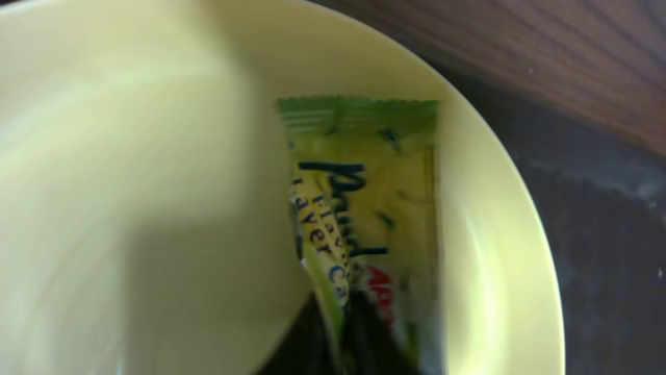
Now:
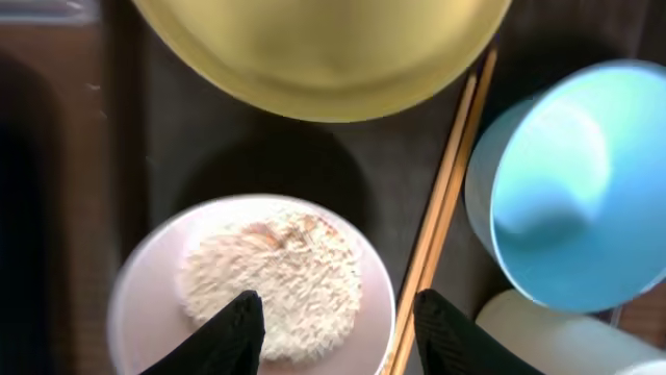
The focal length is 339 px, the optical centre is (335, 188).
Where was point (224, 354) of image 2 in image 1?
on the gripper
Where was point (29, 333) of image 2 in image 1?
out of view
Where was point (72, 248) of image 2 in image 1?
out of view
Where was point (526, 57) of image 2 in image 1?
out of view
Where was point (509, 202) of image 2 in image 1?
out of view
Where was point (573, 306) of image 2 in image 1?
out of view
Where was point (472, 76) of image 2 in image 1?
out of view
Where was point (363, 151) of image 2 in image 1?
out of view
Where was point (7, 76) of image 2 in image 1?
out of view
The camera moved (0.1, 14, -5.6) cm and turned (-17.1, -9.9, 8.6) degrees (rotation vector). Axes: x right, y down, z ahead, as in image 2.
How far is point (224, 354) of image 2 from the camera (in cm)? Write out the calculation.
Same point in image 1: it moves with the camera, so can't triangulate
Depth: about 6.5 cm
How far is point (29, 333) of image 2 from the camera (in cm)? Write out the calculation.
Same point in image 1: out of view, so can't triangulate
Depth: about 17.9 cm
